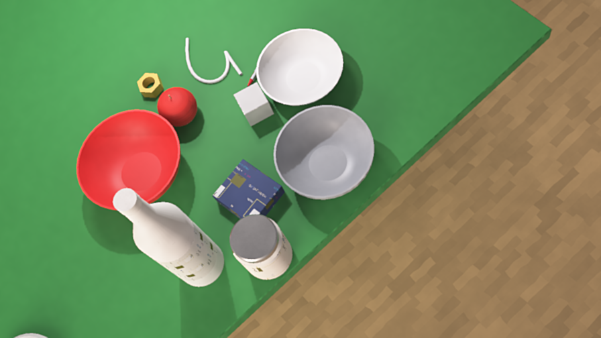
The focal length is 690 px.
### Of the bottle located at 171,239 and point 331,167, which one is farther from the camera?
Point 331,167

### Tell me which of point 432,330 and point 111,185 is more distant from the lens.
Point 432,330

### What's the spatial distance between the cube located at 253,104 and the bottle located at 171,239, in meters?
0.325 m

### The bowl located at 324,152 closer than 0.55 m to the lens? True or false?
False

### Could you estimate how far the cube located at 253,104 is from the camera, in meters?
1.149 m

